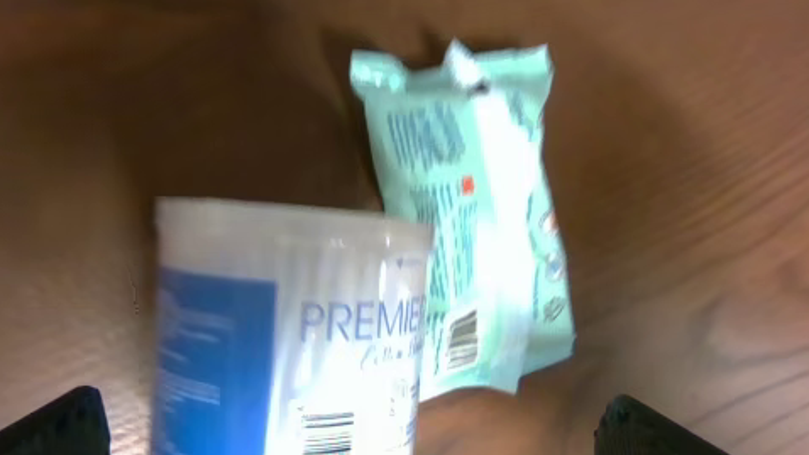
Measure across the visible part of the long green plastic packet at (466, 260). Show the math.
Actual size: about 12.7 cm
Edge pixels: (449, 48), (476, 385)
Size in pixels = sqrt((476 - 449)^2 + (385 - 48)^2) = 338 px
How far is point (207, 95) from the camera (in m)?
0.191
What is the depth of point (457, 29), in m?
0.225
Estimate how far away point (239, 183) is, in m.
0.195
